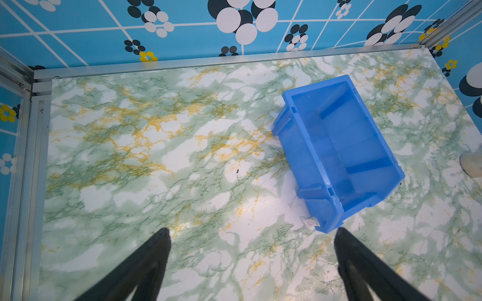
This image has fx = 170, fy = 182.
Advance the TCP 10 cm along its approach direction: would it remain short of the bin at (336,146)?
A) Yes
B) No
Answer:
A) Yes
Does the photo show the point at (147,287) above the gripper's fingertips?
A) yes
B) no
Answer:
B) no
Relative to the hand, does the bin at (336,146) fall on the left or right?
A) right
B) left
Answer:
A) right
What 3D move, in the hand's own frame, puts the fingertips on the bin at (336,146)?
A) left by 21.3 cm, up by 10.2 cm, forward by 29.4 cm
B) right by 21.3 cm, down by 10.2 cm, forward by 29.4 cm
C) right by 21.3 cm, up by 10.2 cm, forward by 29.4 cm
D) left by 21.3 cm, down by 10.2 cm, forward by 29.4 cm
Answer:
B) right by 21.3 cm, down by 10.2 cm, forward by 29.4 cm
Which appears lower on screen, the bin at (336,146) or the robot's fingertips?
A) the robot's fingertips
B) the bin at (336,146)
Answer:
A) the robot's fingertips
